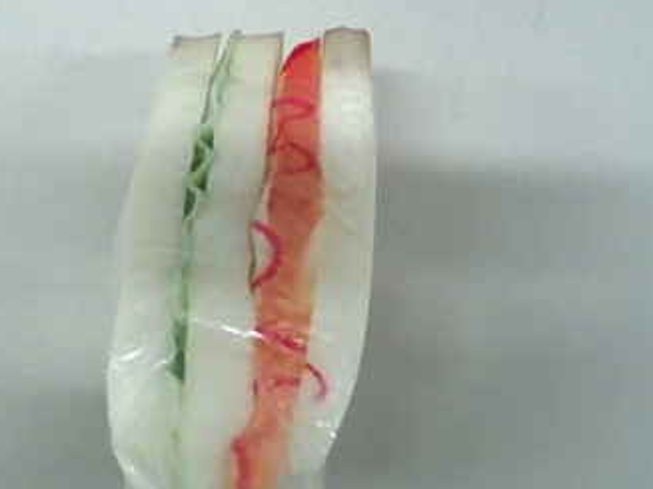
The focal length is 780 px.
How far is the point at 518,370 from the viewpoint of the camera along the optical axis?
0.848ft

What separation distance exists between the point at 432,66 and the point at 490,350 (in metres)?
0.093

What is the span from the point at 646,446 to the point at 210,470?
7.77 inches

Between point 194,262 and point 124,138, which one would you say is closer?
point 194,262

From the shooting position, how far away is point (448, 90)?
0.234m

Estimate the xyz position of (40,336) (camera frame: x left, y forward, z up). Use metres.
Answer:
(0.091, 0.242, -0.029)

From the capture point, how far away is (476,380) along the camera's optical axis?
0.847 feet

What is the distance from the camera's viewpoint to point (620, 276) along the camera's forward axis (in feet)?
0.832

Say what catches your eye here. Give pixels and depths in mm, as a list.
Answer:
- triangular white-bread sandwich (238, 336): 130 mm

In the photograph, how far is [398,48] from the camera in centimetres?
23.0

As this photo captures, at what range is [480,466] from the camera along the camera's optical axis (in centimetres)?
26.6

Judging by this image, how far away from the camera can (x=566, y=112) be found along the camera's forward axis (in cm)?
23.9

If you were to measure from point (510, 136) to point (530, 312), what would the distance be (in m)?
0.057

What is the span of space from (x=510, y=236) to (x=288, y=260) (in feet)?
0.421

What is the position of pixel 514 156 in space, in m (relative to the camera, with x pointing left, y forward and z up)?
(-0.057, 0.241, 0.027)

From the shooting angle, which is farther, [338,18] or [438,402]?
[438,402]

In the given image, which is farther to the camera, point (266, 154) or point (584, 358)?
point (584, 358)

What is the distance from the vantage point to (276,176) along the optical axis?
0.466ft
